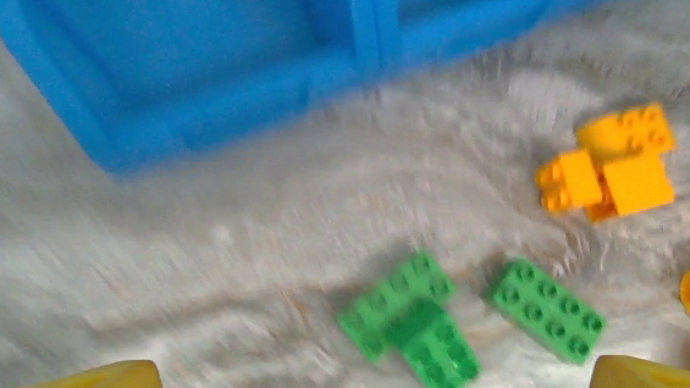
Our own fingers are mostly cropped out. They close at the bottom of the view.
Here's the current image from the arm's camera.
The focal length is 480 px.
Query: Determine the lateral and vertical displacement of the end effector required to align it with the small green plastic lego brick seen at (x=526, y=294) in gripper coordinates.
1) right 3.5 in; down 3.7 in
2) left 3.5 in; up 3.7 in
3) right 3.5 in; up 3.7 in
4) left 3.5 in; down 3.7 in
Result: 1
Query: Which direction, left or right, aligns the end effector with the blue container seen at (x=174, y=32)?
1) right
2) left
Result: 2
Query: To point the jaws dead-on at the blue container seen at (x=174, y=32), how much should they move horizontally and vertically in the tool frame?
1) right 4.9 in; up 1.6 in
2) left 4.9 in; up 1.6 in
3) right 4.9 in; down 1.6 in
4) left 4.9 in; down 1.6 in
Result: 2
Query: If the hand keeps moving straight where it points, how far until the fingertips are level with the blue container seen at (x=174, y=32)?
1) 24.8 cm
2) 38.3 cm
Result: 1
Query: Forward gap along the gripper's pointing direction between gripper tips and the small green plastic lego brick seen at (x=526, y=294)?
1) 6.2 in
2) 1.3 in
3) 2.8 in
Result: 1
